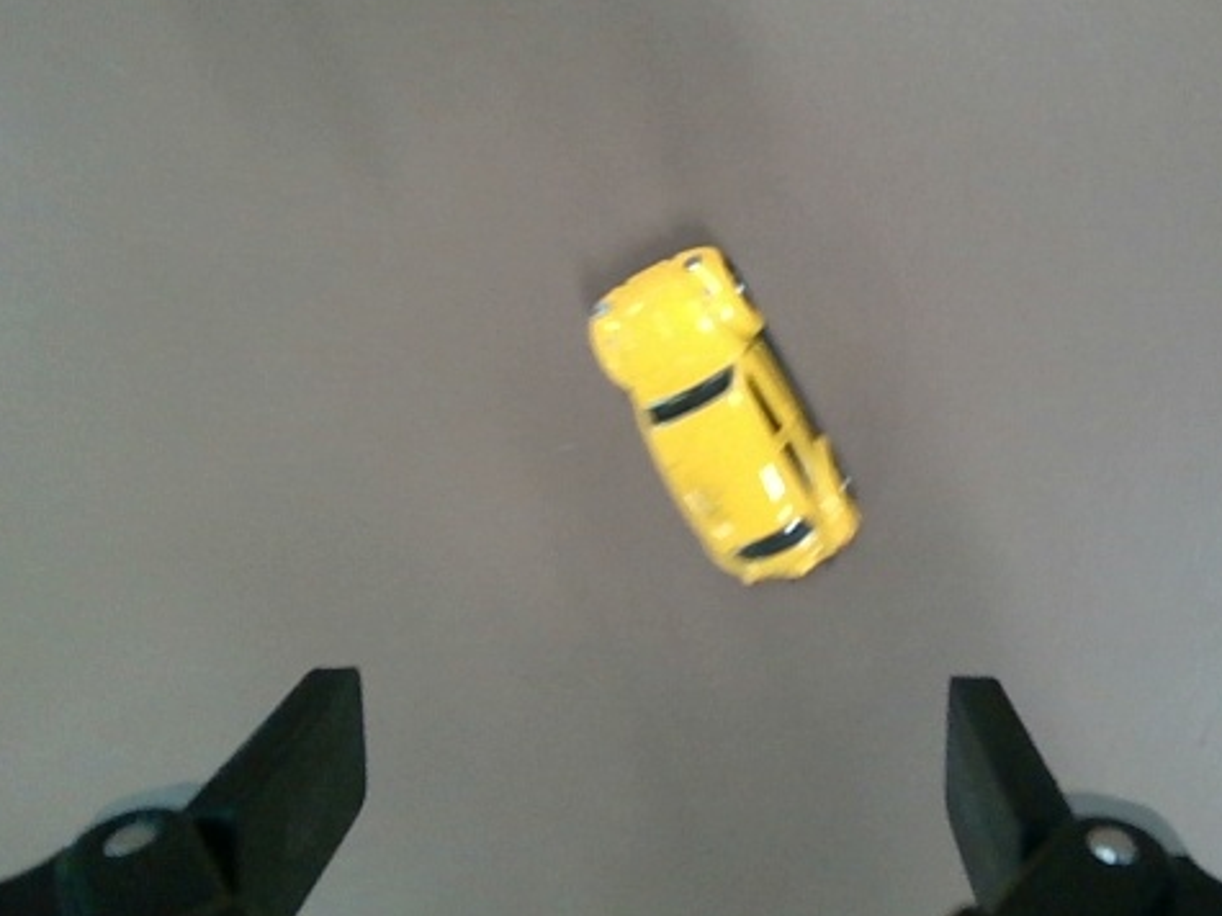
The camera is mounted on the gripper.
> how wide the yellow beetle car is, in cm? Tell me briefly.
The yellow beetle car is roughly 4.4 cm across.
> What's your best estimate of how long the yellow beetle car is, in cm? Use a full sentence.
The estimate for the length of the yellow beetle car is 10.0 cm.
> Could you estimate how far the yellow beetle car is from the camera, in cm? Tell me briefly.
The depth at the yellow beetle car is 27.7 cm.
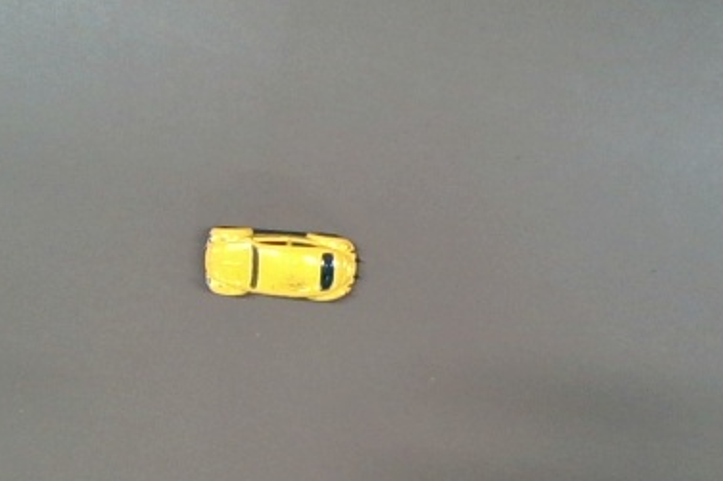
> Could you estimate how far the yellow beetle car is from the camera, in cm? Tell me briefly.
The depth at the yellow beetle car is 50.2 cm.
